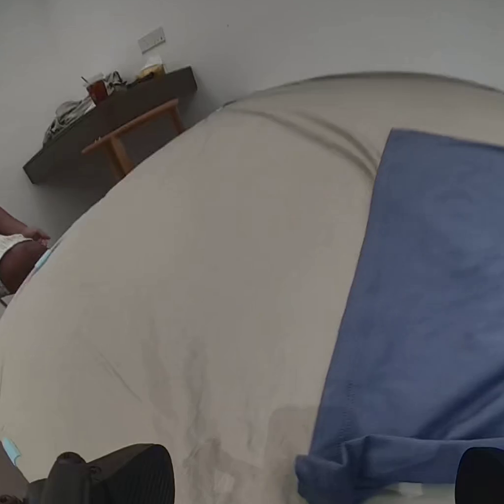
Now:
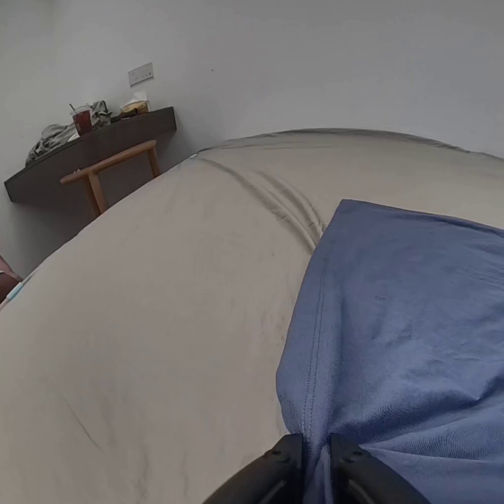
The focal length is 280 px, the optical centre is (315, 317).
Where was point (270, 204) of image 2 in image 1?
[314, 137]
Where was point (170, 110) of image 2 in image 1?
[188, 70]
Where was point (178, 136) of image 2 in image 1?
[199, 94]
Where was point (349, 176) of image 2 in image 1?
[392, 111]
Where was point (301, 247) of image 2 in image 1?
[360, 172]
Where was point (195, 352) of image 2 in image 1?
[252, 280]
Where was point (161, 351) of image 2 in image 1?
[211, 283]
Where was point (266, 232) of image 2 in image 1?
[316, 161]
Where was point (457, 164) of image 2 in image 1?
[499, 103]
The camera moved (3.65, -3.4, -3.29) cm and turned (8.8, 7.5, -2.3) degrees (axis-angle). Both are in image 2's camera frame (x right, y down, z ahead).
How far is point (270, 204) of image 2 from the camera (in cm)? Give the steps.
In image 1: (314, 137)
Lens distortion: too large to triangulate
Depth by eye ≈ 51.1 cm
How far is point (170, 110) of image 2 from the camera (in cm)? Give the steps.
In image 1: (188, 70)
Lens distortion: too large to triangulate
Depth by eye ≈ 107.5 cm
